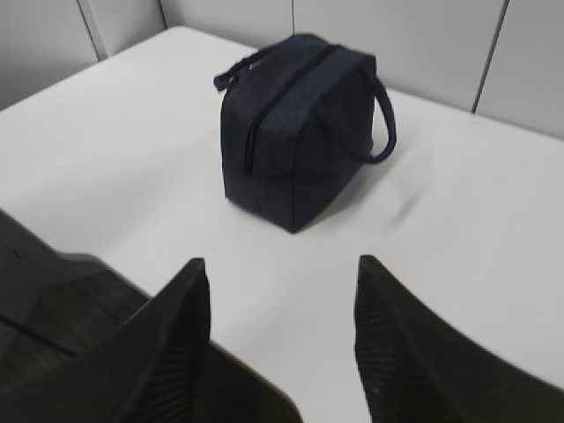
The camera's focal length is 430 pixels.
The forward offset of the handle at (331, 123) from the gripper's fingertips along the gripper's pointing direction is 36 centimeters.
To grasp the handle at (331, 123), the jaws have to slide right.
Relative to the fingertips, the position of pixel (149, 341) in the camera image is lower.
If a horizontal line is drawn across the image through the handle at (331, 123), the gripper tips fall below it.
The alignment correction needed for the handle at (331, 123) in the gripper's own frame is 6 centimeters right and 5 centimeters down.
